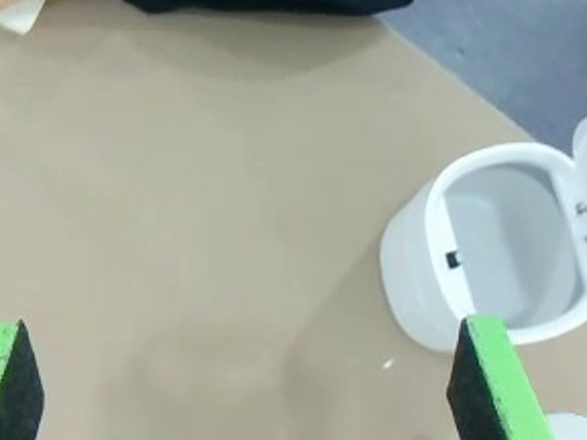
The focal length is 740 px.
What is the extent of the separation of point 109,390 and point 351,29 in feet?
1.213

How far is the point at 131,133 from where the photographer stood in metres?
0.601

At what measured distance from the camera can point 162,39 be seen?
621 mm

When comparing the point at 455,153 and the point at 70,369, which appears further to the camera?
the point at 455,153

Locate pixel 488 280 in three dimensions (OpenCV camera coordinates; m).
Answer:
(0.163, 0.052, 0.611)

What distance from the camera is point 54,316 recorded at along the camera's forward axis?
56.4 centimetres

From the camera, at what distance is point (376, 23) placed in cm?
64.8

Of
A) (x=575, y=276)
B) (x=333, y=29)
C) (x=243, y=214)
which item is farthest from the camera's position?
(x=333, y=29)

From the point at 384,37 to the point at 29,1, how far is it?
1.052ft

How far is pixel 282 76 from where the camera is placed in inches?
24.67

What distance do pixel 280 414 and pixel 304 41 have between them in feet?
1.036

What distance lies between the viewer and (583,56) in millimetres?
1708

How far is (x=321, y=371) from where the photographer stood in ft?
1.902

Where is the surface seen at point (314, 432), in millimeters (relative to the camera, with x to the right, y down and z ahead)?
(16, 168, 569)

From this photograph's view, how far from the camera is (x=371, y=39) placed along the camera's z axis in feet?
2.115

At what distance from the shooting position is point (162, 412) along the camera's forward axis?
1.832 feet

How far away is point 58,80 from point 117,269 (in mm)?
171

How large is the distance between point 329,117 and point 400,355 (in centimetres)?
20.7

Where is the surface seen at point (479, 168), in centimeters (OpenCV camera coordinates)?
(13.0, -3.5, 50.7)

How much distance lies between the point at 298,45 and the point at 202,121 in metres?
0.109

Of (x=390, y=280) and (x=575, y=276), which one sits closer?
(x=575, y=276)

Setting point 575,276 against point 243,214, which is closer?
point 575,276

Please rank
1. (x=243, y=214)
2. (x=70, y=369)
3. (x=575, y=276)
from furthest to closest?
1. (x=243, y=214)
2. (x=70, y=369)
3. (x=575, y=276)
